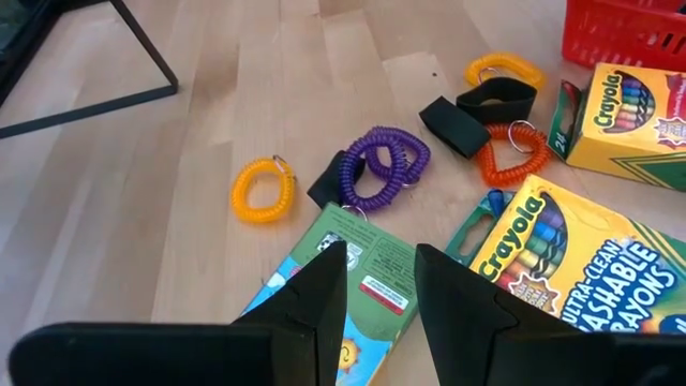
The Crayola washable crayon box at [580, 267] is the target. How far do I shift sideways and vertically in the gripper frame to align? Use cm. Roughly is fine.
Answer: Right: 10 cm; down: 3 cm
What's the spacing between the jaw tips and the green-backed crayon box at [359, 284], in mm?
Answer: 73 mm
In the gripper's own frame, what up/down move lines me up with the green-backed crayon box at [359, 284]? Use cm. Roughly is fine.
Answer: Down: 5 cm
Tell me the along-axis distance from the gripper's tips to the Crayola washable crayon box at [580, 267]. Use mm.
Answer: 45 mm
